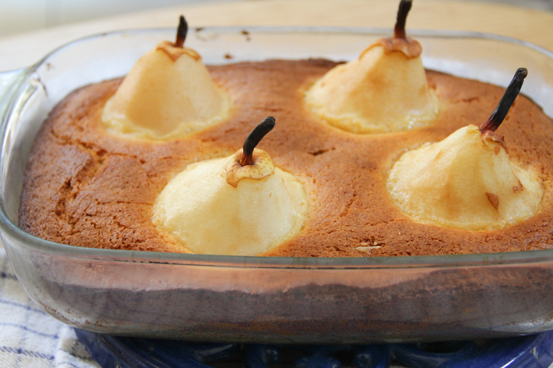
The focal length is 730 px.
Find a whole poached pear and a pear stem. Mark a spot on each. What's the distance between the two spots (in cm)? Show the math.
Whole poached pear: pixel (468, 177), depth ≈ 29.5 cm
Pear stem: pixel (505, 101), depth ≈ 28.6 cm
Offset across the image ≈ 3.2 cm
Depth offset = 29.5 - 28.6 = 0.9 cm
Straight-line distance = √(offset across the image² + depth offset²) = √(3.2² + 0.9²) = 3.3 cm
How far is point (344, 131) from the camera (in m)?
0.351
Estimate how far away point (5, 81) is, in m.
0.360
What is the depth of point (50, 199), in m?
0.313
